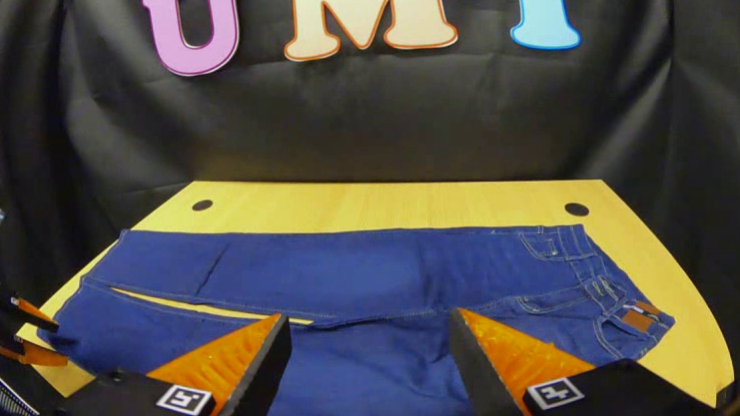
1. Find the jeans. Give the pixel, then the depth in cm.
(370, 280), 45.8 centimetres
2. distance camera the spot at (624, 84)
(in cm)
55.9 centimetres
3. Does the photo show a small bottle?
no
